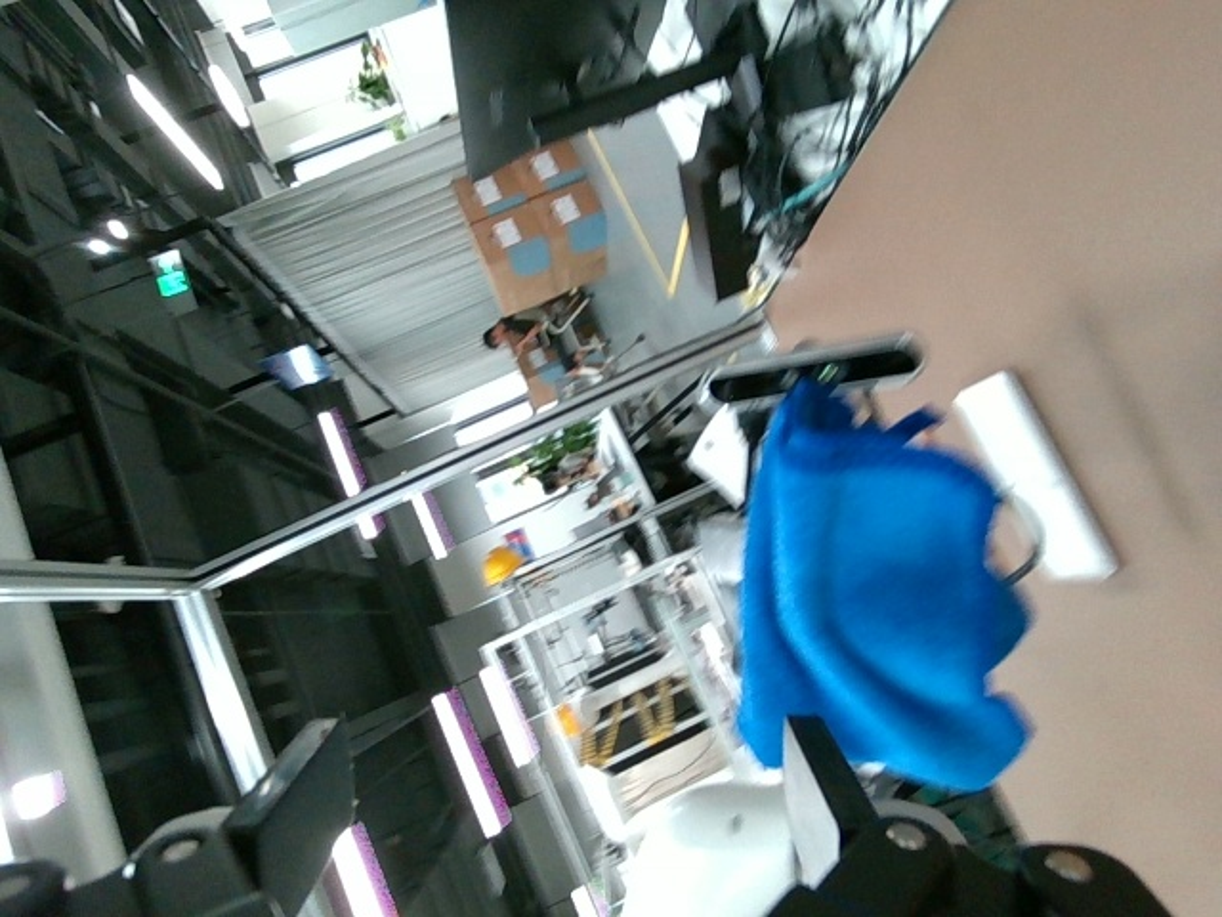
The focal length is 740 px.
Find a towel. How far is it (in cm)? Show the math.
Location: (881, 621)
Endpoints: (882, 763), (887, 431)
Span in the image = √((887 − 882)² + (763 − 431)²) = 332 px
True span ≈ 10.9 cm
Depth = focal length × true span / span in the image = 740 × 10.9 / 332 = 24.3 cm
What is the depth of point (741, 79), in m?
1.039
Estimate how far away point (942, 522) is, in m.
0.238
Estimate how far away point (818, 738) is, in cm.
13.5
